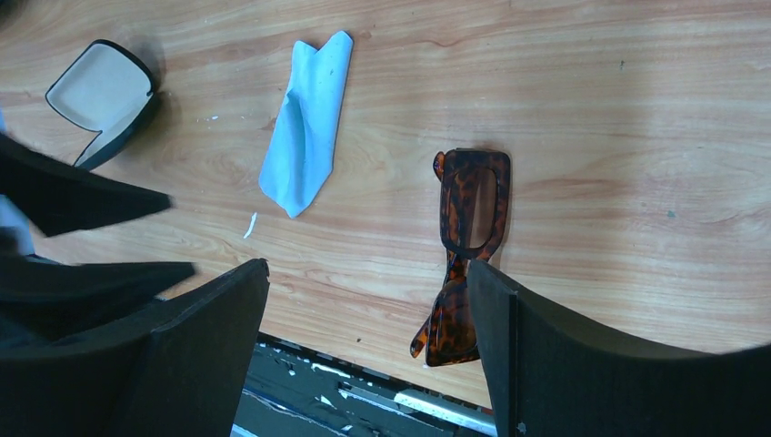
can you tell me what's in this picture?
a pair of tortoiseshell sunglasses, a light blue cloth and an open black case lie on a wooden surface, with dark gripper fingers at the edges.
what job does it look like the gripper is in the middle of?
it looks like the sunglasses are being handled, maybe to be wiped or put away in their case.
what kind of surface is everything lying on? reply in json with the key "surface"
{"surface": "light wood-grain tabletop"}
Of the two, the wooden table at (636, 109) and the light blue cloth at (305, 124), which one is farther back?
light blue cloth
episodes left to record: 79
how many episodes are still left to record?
there are 79 episodes left to record.
